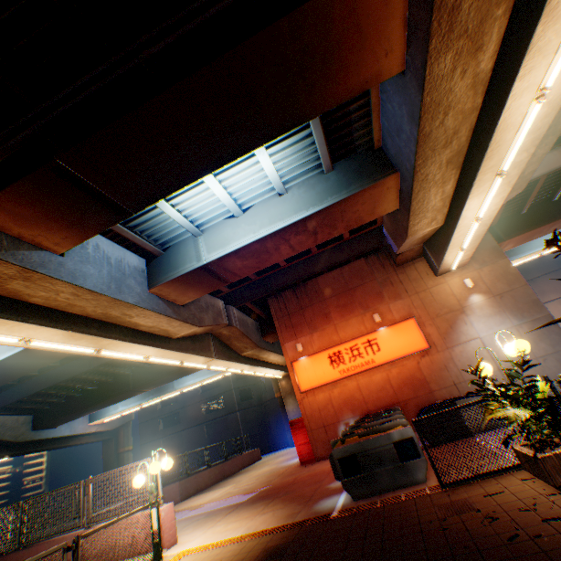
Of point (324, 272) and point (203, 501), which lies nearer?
point (203, 501)

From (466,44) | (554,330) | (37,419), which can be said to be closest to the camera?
(466,44)

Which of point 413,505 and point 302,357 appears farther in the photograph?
point 302,357

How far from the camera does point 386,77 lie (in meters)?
6.27

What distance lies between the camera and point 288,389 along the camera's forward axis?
2874 centimetres

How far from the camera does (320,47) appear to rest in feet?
17.6

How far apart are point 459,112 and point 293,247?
639cm

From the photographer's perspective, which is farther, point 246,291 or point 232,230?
point 246,291

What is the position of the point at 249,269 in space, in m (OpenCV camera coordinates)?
(-1.25, -0.43, 11.87)

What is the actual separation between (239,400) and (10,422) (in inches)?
984

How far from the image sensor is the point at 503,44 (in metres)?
5.37

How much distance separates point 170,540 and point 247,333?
1142 centimetres

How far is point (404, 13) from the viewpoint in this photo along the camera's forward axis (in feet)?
17.3

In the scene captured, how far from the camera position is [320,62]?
561 cm

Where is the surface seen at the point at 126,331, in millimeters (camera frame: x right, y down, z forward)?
(-5852, 1923, 11097)

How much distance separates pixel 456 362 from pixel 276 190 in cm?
1128

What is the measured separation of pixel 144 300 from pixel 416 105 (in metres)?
9.99

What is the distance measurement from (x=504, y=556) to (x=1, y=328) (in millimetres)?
10985

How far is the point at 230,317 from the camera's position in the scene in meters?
17.4

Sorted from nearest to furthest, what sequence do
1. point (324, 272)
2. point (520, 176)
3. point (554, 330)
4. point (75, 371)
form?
point (520, 176)
point (554, 330)
point (324, 272)
point (75, 371)

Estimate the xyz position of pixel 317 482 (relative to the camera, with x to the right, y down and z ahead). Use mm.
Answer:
(1183, 6480, 9459)

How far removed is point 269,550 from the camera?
5383 mm

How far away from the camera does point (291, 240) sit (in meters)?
10.9
